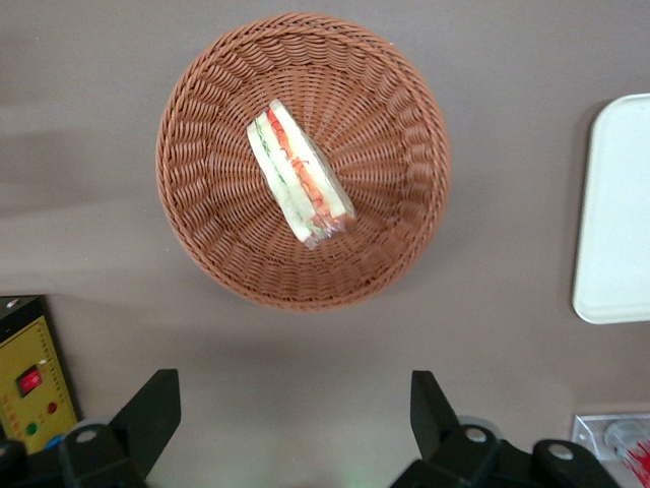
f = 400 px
pixel of the cream tray - x=613, y=215
the yellow-panelled box distance to camera - 18.5 inches
round reddish-brown basket position in the image - x=203, y=215
the sandwich depth value - 13.7 inches
nearer item, the point at x=546, y=84 vs the point at x=569, y=426 - the point at x=546, y=84
